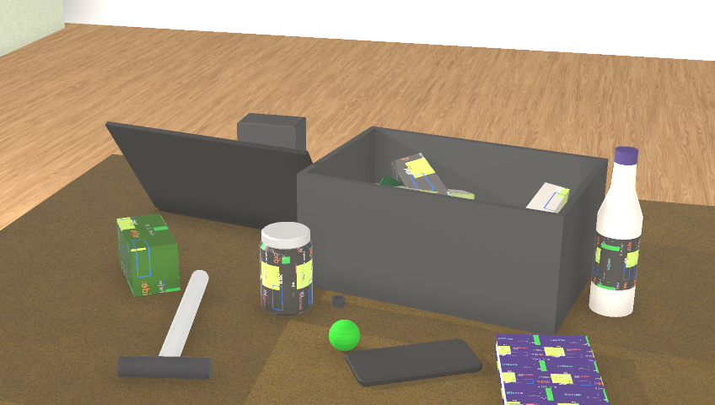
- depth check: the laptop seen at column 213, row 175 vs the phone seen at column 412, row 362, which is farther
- The laptop
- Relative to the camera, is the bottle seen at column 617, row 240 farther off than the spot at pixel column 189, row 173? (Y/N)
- N
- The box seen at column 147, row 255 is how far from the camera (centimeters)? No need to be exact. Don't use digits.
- One hundred fifty centimetres
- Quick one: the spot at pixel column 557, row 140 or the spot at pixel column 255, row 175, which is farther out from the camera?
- The spot at pixel column 557, row 140
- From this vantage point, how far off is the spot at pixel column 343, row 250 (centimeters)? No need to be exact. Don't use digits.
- One hundred fifty-one centimetres
